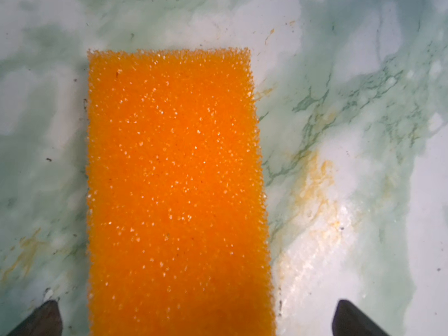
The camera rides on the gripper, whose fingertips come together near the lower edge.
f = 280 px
Figure out if the end effector must move up or down in its own image frame to point at the orange sponge.
up
Tell me the sideways distance I'd have to cover to line up with the orange sponge. I need it in mm. A rough figure will do.
6 mm left
Ignoring left-right and up-down, how far ahead of the fingers along the gripper's pointing direction is the orange sponge (mm)? A rough figure will do.
26 mm
